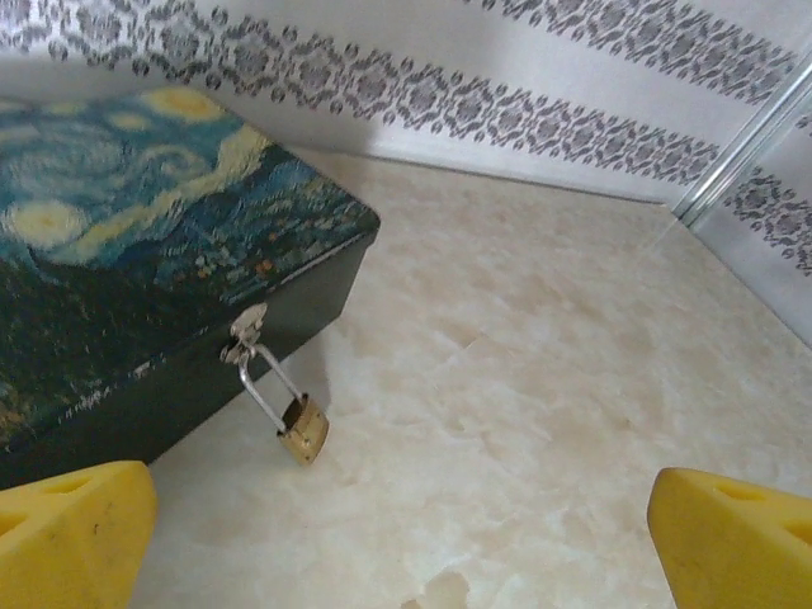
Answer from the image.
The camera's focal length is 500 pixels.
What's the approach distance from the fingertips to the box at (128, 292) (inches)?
Roughly 4.7 inches
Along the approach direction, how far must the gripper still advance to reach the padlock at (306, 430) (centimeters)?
Roughly 14.1 centimeters
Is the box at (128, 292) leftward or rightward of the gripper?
Left
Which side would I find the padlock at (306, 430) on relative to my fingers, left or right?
Left
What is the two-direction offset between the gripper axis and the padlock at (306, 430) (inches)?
2.0 inches left, 4.1 inches down
